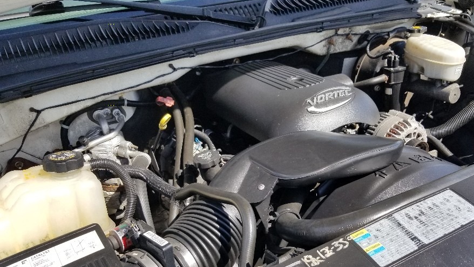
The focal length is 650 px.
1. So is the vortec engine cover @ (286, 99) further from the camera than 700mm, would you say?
yep
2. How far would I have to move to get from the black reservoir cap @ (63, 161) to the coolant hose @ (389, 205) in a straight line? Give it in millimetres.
575mm
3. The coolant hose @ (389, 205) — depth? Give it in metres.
1.047m
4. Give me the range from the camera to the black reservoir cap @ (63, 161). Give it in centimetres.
114.9cm
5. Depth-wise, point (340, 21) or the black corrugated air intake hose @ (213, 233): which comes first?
the black corrugated air intake hose @ (213, 233)
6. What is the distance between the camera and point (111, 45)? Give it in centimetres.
131.6cm
